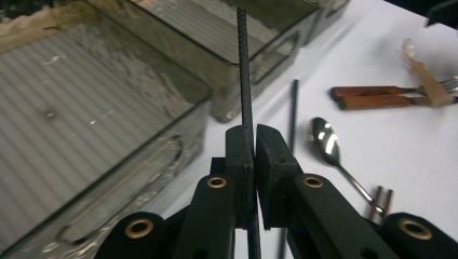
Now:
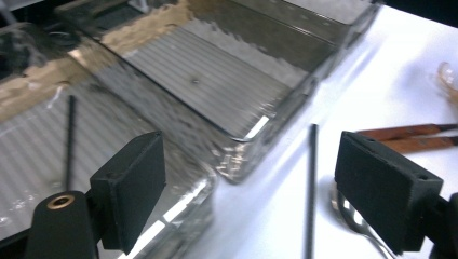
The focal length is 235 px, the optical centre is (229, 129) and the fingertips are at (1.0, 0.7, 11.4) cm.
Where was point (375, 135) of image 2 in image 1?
[347, 91]
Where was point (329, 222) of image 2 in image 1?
[306, 156]
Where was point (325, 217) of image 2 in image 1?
[303, 152]
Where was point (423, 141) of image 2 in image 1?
[387, 98]
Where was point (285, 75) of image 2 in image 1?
[271, 37]
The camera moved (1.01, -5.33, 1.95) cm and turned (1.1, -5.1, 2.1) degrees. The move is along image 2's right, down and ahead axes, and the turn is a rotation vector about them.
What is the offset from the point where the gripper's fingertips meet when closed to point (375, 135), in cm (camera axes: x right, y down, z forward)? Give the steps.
Same point in image 1: (347, 91)
Lens distortion: small
With the camera's turn undone = (347, 91) rotated by (-1.1, 5.1, -2.1) degrees = (373, 89)
Disparity in y = 89 - 135 = -46 px
Pixels from centre = 89 - 129 = -40 px
Depth = (focal length * move down - pixels from centre * move ahead) / disparity = (235 * (-5.33) - (-40) * 1.95) / (-46) = (-1252.55 - (-78)) / (-46) = -1174.55 / (-46) = 25.5 cm
Right of the camera = (x - centre x) * depth / focal length = (375 - 229) * 25.5 / 235 = 15.8 cm
Down from the camera = (y - centre y) * depth / focal length = (135 - 129) * 25.5 / 235 = 0.7 cm
From the fingertips = (right, down, depth) - fingertips = (15.8, 0.7, 25.5) - (1.0, 0.7, 11.4) = (14.8, 0.0, 14.1) cm
Between the fingers? no
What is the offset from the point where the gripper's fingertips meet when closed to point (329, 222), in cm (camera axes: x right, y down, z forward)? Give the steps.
Same point in image 1: (306, 156)
Lens distortion: small
With the camera's turn undone = (306, 156) rotated by (-1.1, 5.1, -2.1) degrees = (331, 158)
Disparity in y = 158 - 222 = -64 px
Pixels from centre = 158 - 129 = 29 px
Depth = (focal length * move down - pixels from centre * move ahead) / disparity = (235 * (-5.33) - 29 * 1.95) / (-64) = (-1252.55 - 56.55) / (-64) = -1309.1 / (-64) = 20.5 cm
Right of the camera ≈ 8.9 cm
Down from the camera ≈ 8.2 cm
From the fingertips = (right, down, depth) - fingertips = (8.9, 8.2, 20.5) - (1.0, 0.7, 11.4) = (7.9, 7.5, 9.1) cm
Between the fingers? no
